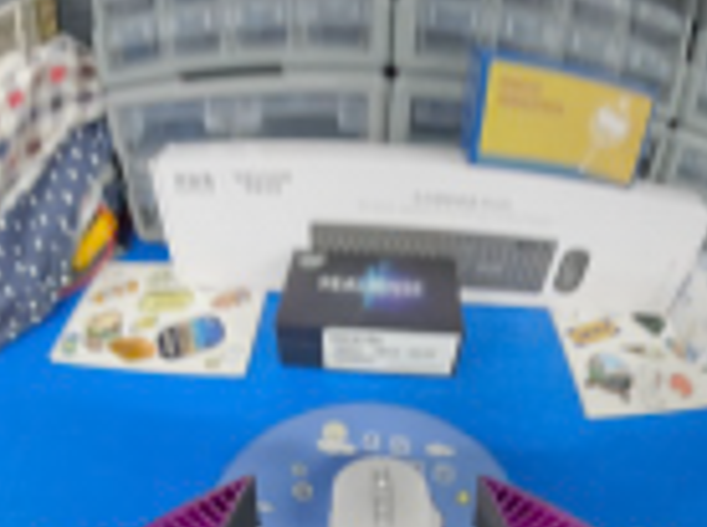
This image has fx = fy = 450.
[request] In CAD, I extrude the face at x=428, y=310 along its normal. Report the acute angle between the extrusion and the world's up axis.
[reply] around 5 deg
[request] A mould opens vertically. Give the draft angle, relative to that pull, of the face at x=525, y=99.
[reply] around 2 deg
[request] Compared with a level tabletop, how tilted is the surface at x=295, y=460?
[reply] around 1 deg
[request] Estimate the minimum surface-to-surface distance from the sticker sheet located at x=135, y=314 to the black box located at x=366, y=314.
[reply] around 0.034 m
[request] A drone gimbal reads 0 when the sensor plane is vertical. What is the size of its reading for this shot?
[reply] around 38 deg
